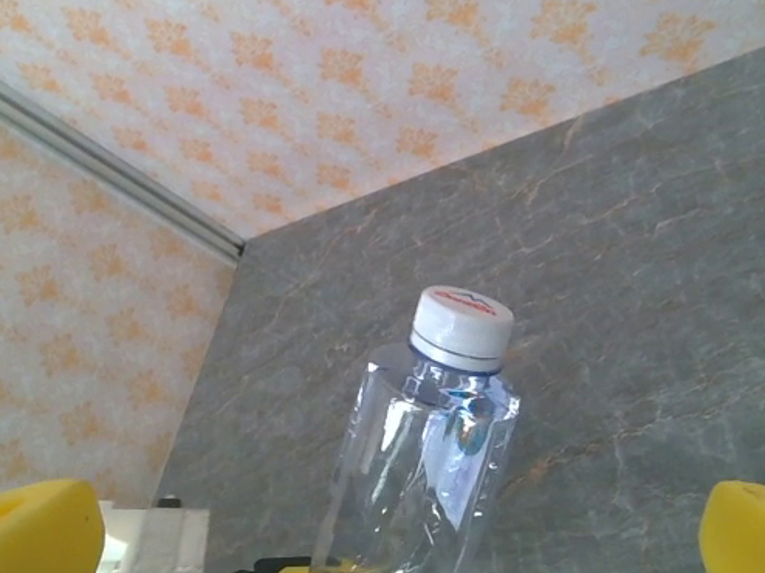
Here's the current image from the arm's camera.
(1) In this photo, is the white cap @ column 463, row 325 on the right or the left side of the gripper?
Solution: Right
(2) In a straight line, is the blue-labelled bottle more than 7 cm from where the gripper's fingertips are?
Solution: Yes
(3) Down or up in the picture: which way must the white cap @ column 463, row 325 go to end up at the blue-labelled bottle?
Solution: Down
